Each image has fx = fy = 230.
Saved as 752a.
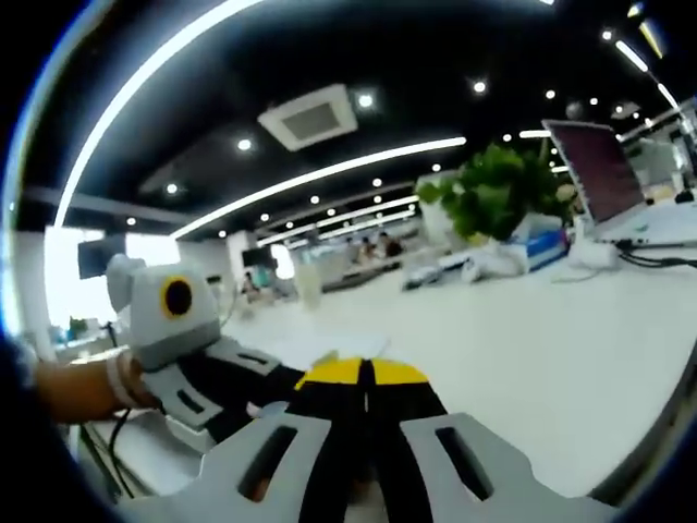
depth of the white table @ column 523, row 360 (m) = 0.13
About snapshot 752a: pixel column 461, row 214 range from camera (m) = 0.45
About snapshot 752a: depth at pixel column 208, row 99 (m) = 1.71
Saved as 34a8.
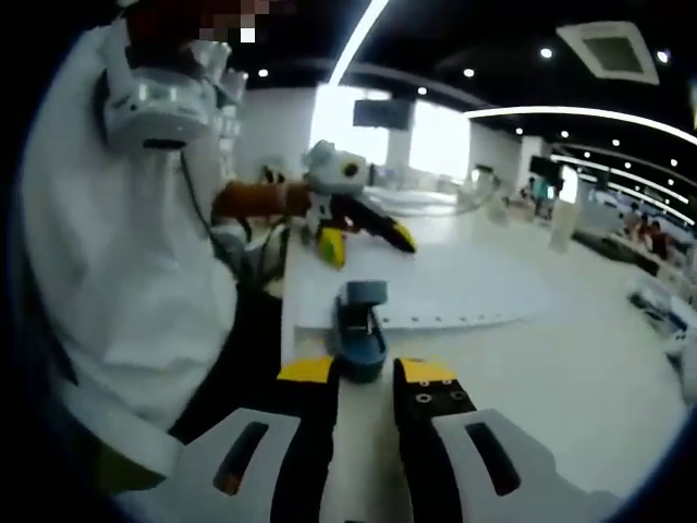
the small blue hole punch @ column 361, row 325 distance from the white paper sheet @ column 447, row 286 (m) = 0.14
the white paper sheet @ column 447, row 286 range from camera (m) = 0.24
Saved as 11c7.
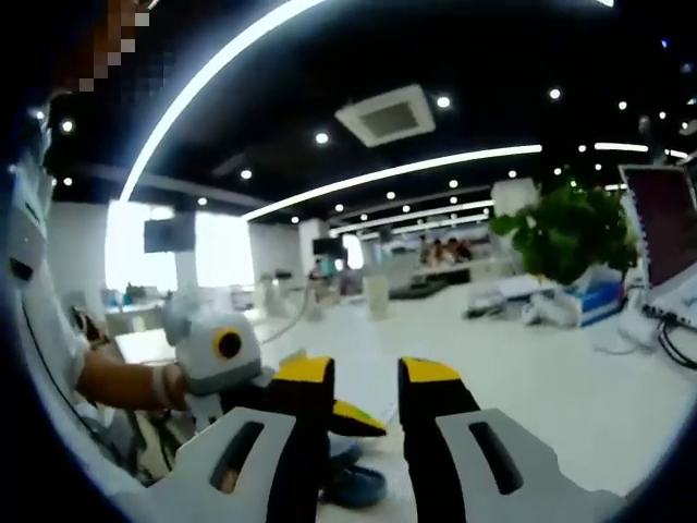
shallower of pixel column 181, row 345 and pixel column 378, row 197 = pixel column 181, row 345
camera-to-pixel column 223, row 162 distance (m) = 3.24
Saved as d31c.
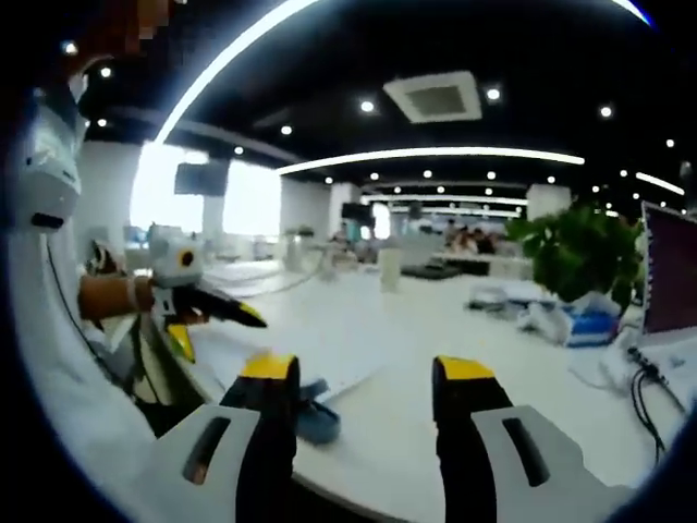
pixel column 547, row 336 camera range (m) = 0.31
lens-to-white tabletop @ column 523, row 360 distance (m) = 0.26
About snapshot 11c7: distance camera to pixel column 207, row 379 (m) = 0.14
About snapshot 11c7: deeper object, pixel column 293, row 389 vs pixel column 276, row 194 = pixel column 276, row 194
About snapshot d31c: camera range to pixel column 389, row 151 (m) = 4.37
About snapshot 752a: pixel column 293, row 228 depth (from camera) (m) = 5.71
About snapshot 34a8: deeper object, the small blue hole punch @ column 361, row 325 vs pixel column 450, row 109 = pixel column 450, row 109
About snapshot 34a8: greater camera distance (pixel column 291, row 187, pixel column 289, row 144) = pixel column 289, row 144
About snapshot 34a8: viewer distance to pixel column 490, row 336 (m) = 0.16
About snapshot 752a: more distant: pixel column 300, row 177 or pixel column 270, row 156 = pixel column 300, row 177
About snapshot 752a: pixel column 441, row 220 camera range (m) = 4.78
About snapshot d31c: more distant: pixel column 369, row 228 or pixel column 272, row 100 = pixel column 369, row 228
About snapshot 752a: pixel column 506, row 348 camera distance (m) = 0.15
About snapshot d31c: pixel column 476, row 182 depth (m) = 4.85
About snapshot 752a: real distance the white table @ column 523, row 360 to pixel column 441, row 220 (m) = 4.99
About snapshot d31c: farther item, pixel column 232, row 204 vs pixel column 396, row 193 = pixel column 396, row 193
